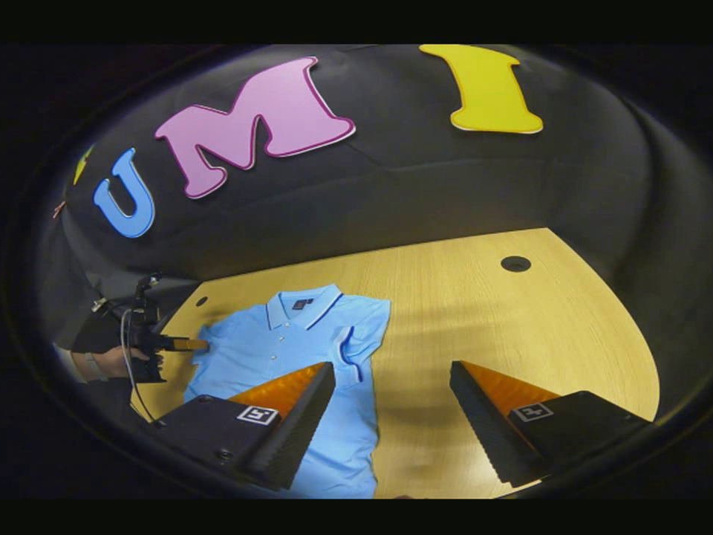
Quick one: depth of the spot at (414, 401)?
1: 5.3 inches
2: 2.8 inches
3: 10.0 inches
3
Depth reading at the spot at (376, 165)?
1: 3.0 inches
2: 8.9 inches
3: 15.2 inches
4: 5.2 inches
3
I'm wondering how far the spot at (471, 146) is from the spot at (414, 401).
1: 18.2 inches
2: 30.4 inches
1
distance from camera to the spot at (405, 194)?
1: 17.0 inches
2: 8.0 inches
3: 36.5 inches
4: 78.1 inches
1
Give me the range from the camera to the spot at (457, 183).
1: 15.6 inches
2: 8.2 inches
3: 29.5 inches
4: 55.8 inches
1
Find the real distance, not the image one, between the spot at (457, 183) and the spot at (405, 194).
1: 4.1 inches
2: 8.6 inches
1
